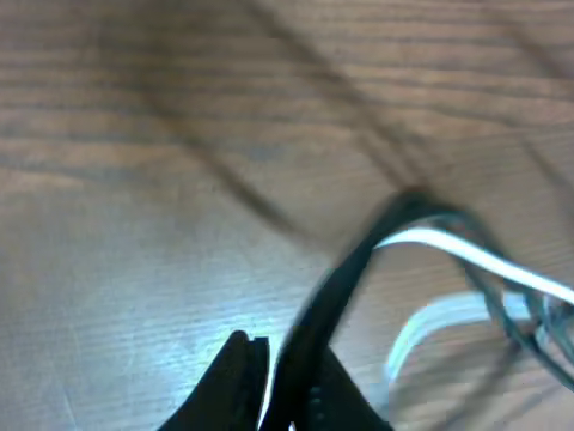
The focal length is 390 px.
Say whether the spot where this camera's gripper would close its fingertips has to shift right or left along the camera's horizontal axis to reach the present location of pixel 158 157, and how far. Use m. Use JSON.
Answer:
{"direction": "left", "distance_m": 0.067}

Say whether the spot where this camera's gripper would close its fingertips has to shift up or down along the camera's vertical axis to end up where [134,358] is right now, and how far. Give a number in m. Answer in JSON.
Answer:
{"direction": "down", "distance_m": 0.045}

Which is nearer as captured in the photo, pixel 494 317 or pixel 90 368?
pixel 90 368

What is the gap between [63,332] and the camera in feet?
0.67

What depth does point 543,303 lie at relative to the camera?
0.28 m

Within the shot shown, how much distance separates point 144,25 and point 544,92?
0.853 feet

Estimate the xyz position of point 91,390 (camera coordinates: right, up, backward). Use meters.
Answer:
(-0.107, -0.096, -0.208)

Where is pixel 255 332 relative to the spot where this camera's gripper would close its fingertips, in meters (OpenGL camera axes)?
(-0.015, -0.035, -0.132)

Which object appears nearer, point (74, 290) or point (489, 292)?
point (74, 290)

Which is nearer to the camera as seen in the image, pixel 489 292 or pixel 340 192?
pixel 340 192

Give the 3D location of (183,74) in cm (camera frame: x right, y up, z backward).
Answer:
(-5.7, 7.7, -21.2)

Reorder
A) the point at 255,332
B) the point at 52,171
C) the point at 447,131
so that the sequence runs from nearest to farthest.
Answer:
the point at 52,171, the point at 255,332, the point at 447,131

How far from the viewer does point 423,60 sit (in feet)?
0.80

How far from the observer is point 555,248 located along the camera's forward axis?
0.28 metres

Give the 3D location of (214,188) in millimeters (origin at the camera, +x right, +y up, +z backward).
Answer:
(-41, 15, -218)

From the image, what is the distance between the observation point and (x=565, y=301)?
0.28 meters

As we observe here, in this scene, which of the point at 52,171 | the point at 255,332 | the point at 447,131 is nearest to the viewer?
the point at 52,171

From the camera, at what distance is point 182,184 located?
0.703 feet

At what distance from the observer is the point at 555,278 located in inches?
10.86

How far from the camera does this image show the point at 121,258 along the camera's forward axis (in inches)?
8.20

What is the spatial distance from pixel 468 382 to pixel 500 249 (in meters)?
0.09

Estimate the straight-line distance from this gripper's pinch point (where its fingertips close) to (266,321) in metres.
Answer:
0.14

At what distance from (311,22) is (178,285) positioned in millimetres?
170

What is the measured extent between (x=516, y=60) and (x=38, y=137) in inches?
11.60

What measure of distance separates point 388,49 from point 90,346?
0.24 metres

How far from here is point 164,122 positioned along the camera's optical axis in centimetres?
21.0

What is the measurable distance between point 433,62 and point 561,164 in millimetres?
119
